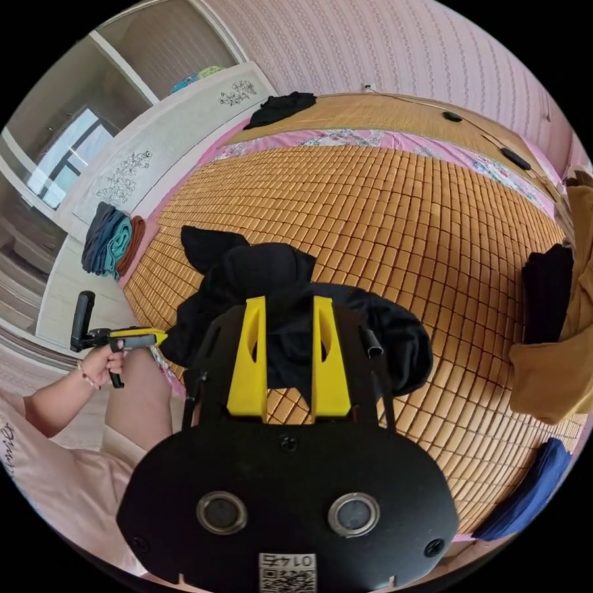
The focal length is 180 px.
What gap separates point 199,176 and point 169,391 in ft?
3.225

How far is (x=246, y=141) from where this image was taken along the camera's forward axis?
790 mm

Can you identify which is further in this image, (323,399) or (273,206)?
(273,206)

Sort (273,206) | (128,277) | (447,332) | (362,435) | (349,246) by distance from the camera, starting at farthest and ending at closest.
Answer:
(128,277) → (273,206) → (349,246) → (447,332) → (362,435)

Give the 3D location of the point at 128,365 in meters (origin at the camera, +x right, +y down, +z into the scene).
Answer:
(-0.472, 0.195, 0.366)

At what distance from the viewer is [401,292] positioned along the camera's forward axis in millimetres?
273

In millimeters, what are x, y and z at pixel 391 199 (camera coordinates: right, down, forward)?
(213, -215, 348)

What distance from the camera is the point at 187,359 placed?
0.322 m

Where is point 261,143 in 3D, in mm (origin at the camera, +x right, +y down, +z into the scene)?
(-159, -736, 699)

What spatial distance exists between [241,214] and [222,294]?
0.261 m

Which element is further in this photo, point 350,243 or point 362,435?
point 350,243

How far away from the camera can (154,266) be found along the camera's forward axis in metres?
0.548

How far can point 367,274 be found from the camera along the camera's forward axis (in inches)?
12.01

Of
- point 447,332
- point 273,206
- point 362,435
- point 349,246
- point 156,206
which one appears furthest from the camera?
point 156,206

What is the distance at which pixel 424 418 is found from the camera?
0.192 meters

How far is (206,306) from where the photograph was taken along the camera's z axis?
1.168ft

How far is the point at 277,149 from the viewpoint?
1.978ft

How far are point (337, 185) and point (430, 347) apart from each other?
0.410 metres

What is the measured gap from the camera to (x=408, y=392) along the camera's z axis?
19.2cm

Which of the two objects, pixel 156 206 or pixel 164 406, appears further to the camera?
pixel 156 206

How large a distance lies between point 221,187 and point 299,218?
0.424 metres

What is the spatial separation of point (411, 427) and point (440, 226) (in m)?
0.358
